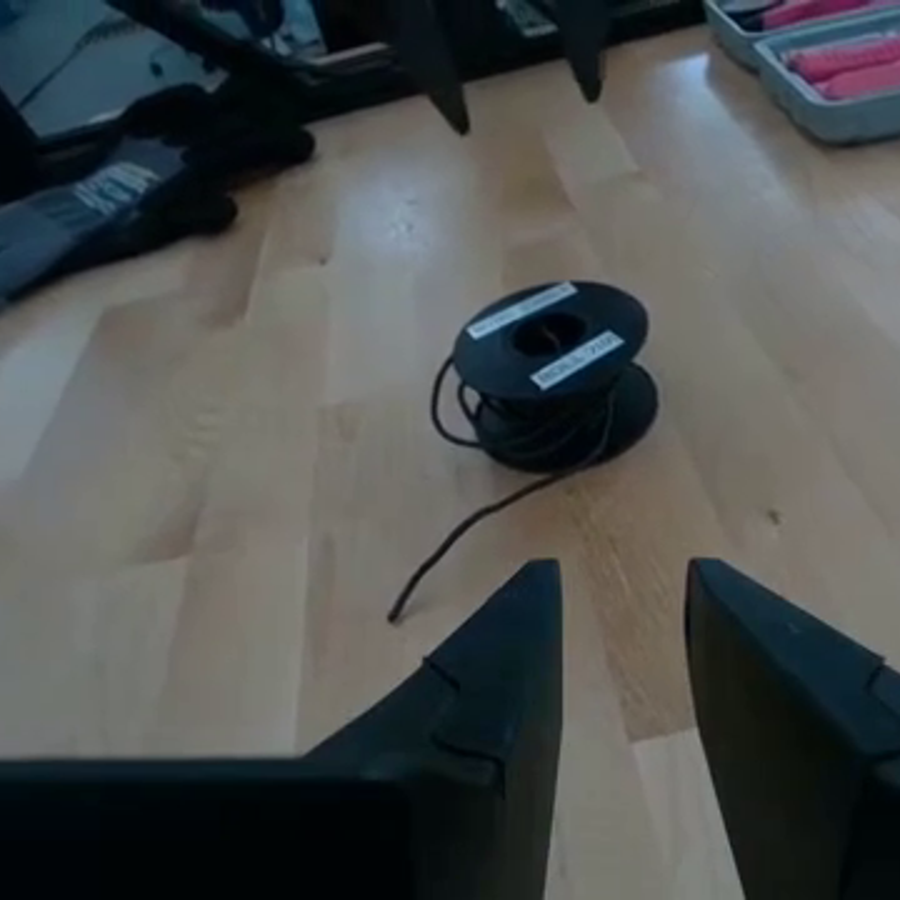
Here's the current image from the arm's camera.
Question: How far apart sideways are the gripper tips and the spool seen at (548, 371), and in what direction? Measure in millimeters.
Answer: The sideways correction needed to align the end effector with the spool seen at (548, 371) is 11 millimeters left.

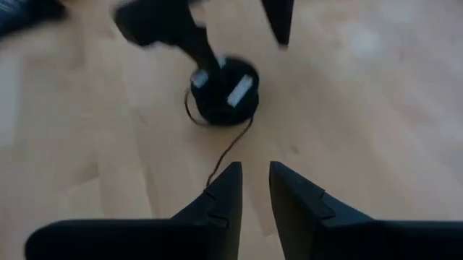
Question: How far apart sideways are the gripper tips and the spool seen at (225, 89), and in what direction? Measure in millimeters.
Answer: The sideways correction needed to align the end effector with the spool seen at (225, 89) is 19 millimeters left.

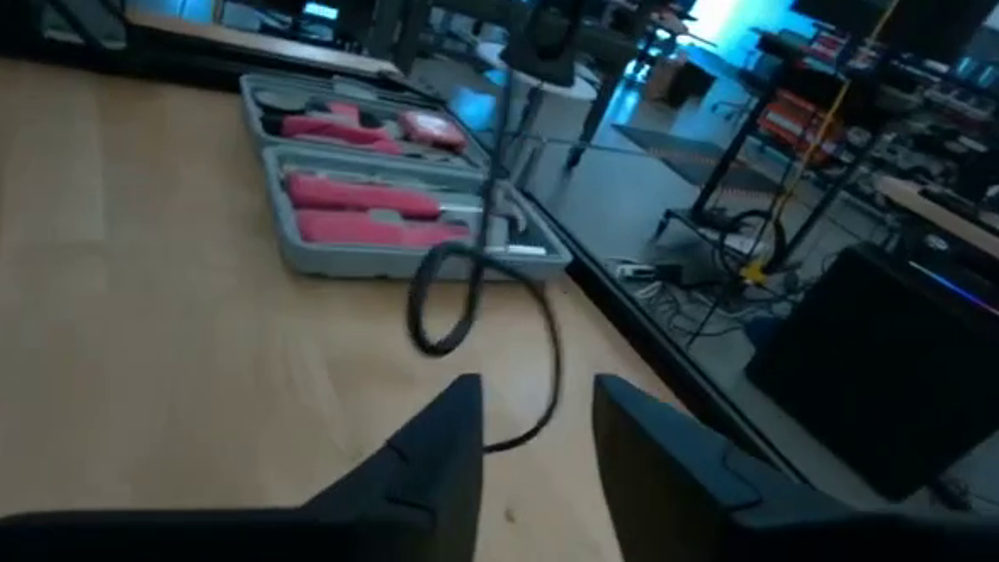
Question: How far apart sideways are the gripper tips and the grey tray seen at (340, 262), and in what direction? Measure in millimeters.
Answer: The sideways correction needed to align the end effector with the grey tray seen at (340, 262) is 95 millimeters left.

